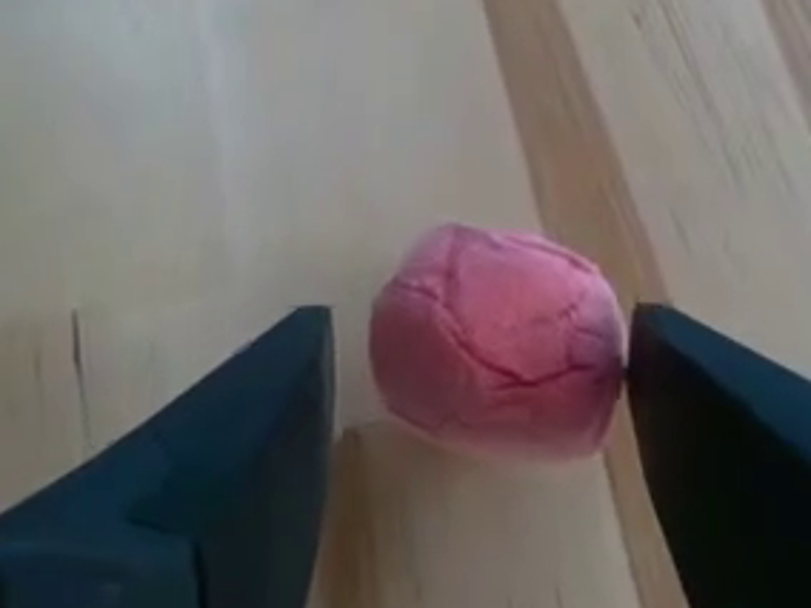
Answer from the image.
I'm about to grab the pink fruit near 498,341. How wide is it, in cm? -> Roughly 3.0 centimeters.
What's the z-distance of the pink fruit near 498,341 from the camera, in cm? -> 10.3 centimeters or so.
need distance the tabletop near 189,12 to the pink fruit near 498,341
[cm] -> The distance is about 7.5 centimeters.
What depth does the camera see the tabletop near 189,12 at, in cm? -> That's 14.5 centimeters.
